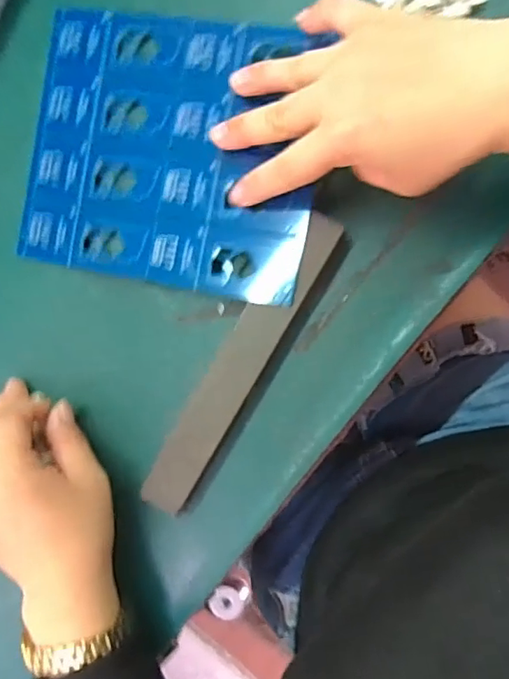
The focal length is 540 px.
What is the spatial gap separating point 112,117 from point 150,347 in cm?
14.7

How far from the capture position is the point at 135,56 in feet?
1.239

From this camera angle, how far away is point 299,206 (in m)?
0.335

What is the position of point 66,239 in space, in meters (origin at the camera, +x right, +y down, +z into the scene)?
(-0.121, -0.062, 0.381)

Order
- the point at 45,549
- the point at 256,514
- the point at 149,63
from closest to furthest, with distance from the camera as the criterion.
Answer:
the point at 45,549, the point at 256,514, the point at 149,63

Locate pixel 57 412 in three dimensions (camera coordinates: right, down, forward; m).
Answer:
(-0.122, 0.048, 0.354)

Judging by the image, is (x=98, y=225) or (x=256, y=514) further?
(x=98, y=225)

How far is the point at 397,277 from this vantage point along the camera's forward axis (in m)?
0.335

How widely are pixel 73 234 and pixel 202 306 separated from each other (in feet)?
0.320

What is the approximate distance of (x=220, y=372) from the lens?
1.124ft

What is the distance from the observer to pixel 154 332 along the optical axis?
370 millimetres

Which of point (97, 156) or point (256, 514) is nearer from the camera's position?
point (256, 514)

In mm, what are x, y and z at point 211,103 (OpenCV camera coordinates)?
(-24, -141, 357)

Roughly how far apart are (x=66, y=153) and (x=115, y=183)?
1.56 inches

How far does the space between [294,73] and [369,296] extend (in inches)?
5.03

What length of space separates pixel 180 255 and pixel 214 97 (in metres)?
0.096

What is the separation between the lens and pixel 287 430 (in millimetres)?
340

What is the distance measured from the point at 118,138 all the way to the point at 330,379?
0.669 feet

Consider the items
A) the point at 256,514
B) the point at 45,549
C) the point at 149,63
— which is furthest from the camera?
the point at 149,63

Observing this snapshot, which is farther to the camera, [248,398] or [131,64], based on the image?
[131,64]

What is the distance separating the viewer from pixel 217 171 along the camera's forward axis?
1.154 feet

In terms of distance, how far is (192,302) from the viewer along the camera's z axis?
1.186 feet

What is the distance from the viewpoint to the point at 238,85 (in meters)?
0.337
